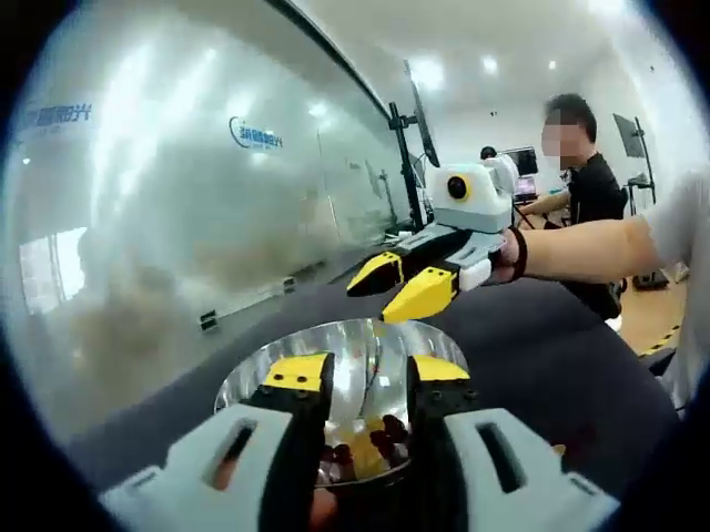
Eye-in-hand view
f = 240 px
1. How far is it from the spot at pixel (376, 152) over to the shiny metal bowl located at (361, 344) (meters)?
About 2.060 meters, straight-line.
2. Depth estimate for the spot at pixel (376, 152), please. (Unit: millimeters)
The camera is 2001 millimeters from the spot at pixel (376, 152).
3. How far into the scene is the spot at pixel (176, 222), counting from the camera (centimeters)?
I'd say 39.4 centimeters.
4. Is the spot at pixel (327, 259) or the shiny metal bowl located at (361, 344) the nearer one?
It looks like the shiny metal bowl located at (361, 344) is nearer.
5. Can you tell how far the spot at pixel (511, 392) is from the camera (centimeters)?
It's about 18.5 centimeters away.
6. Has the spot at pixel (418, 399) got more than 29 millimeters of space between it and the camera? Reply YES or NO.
YES
